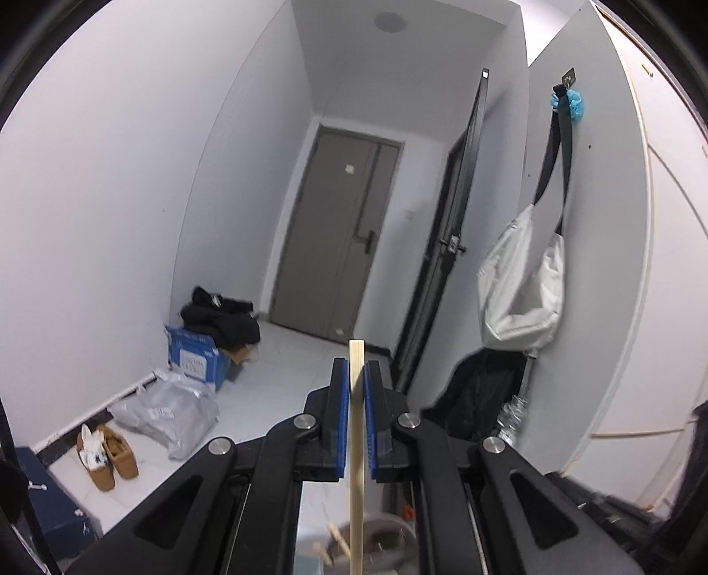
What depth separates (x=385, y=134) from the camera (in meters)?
2.219

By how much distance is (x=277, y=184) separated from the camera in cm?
204.8

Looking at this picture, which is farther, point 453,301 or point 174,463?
point 453,301

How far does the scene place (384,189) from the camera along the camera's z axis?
7.643ft

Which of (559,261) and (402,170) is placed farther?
(402,170)

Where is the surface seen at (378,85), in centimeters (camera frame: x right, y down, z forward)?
(26.3, -218.1, 210.4)

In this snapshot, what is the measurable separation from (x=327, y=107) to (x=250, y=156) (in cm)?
132.6

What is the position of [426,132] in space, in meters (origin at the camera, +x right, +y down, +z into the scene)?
(0.711, -1.621, 2.179)

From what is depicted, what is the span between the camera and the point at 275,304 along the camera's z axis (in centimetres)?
258.0

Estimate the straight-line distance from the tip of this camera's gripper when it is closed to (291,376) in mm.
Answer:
1650

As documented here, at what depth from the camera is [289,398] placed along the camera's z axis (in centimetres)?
141.6

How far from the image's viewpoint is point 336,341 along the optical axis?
2592 millimetres

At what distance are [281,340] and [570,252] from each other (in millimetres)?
2120

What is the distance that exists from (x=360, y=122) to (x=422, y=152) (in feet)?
2.170

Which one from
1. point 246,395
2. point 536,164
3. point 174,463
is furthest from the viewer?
point 246,395

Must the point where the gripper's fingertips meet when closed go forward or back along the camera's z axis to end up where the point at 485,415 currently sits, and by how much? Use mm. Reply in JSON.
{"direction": "forward", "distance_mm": 340}

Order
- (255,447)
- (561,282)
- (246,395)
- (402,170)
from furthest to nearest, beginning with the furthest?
(402,170), (246,395), (561,282), (255,447)

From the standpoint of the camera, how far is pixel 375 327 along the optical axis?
2545mm

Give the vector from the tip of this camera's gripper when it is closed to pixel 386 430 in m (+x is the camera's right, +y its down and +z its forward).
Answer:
(0.011, 0.004, -0.055)

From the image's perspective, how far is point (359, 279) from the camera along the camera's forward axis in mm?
2485

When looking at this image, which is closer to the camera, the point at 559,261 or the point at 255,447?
the point at 255,447

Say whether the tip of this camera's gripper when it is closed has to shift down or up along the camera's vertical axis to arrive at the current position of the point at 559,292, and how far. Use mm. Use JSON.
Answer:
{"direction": "up", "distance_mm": 54}

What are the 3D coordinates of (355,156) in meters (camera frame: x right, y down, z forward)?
(0.029, -1.355, 2.297)

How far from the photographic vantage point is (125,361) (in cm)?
80.0

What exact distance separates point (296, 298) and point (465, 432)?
7.336 feet

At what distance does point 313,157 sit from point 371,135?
1.919ft

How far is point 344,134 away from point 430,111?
0.898 metres
